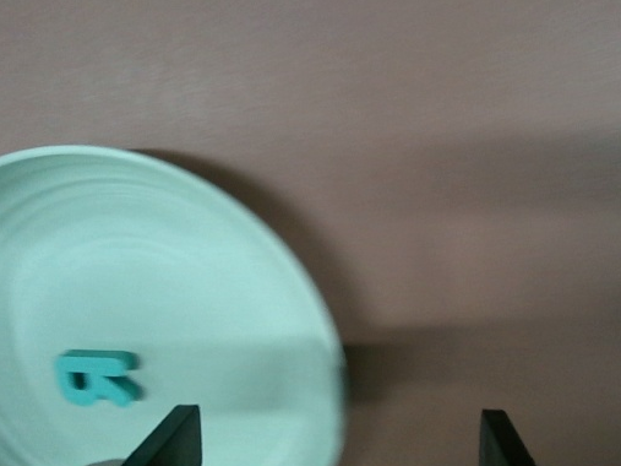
Prompt: Tell me if the tool tip is pointed at the mint green plate at (110, 250) with no more than 5 centimeters of miss. Reply YES or NO.
Response: NO

Prompt: The mint green plate at (110, 250) — how far ahead of the fingertips along the approach axis (cm)? Just the number.
Response: 5.0

